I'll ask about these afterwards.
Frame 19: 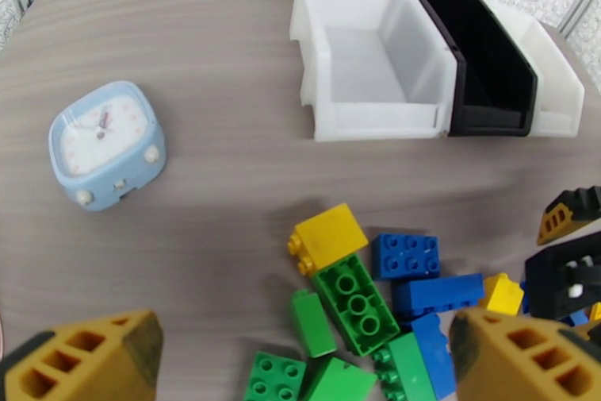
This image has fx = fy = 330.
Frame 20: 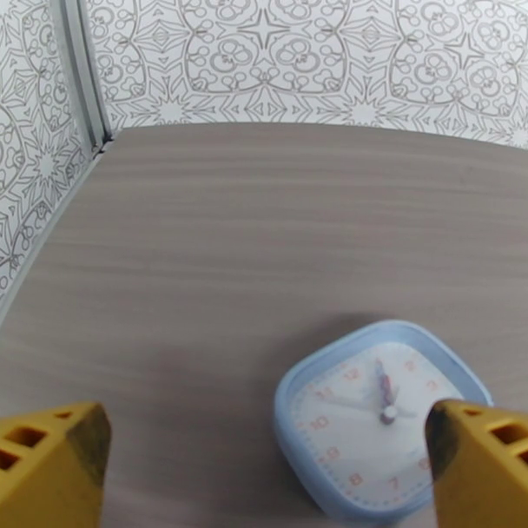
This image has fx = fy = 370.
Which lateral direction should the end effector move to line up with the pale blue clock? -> Right
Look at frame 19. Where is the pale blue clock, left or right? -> Left
